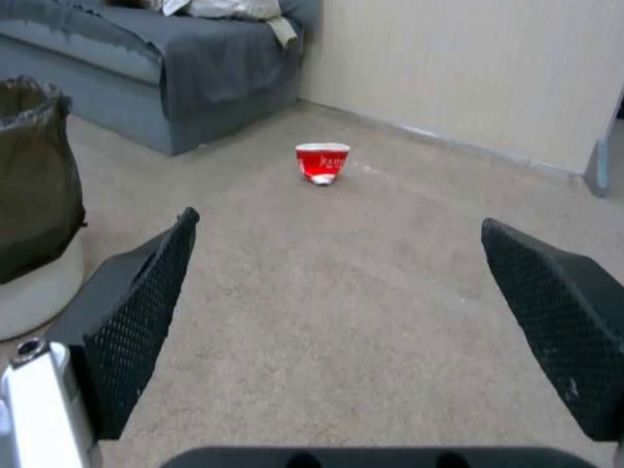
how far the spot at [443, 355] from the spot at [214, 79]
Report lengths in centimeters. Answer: around 89.1 centimetres
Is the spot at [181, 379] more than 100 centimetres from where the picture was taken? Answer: nope
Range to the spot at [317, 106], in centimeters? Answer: around 158.8 centimetres
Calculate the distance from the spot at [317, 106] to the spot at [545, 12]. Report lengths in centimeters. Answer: around 89.8 centimetres
